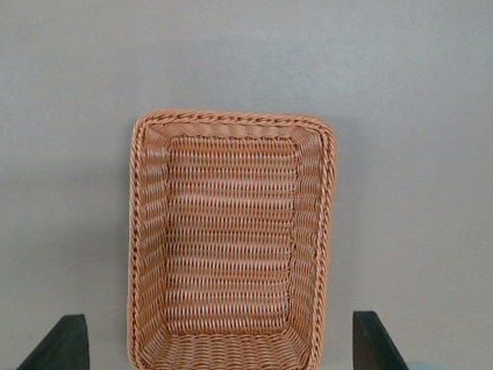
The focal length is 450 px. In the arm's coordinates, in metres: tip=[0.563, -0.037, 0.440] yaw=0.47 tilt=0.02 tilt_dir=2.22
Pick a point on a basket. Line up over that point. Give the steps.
Basket: pixel (233, 186)
Where the gripper would land: (240, 172)
Offset right in the image: about -0.010 m
Offset up in the image: about -0.018 m
Image right, in the arm's axes = (cos(yaw), sin(yaw)) = (cos(0.47), sin(0.47)) = (0.892, 0.453)
Image up, in the arm's axes = (-sin(yaw), cos(yaw)) = (-0.453, 0.892)
Move = offset right * image right + offset up * image up = -0.010 * (0.892, 0.453) + (-0.018) * (-0.453, 0.892) = (-0.001, -0.021) m
Target = tip + move = (0.563, -0.037) + (-0.001, -0.021) = (0.562, -0.058) m
Distance to move = sqrt((-0.001)^2 + (-0.021)^2) = 0.021 m
Lined up to begin with (within 0.02 m)? 0.021 >= 0.02, so no
